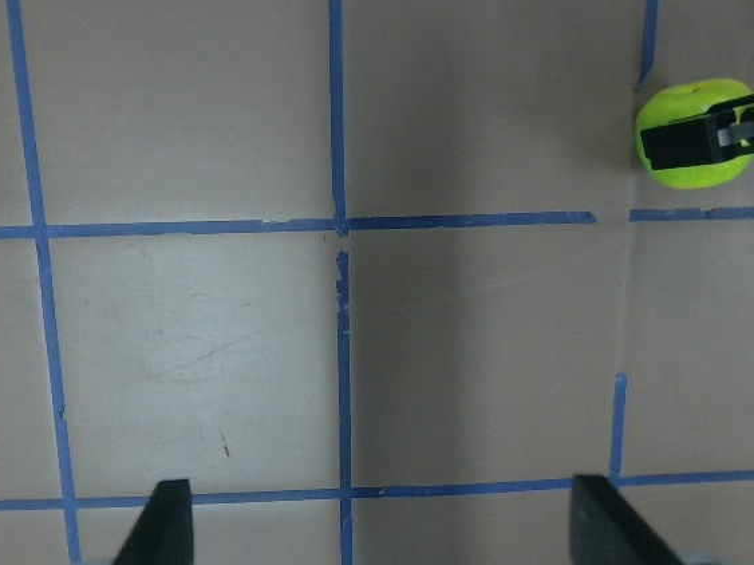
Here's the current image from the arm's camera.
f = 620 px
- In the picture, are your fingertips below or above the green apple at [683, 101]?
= below
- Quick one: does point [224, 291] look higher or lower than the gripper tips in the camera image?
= higher
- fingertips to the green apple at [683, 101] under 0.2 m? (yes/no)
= no
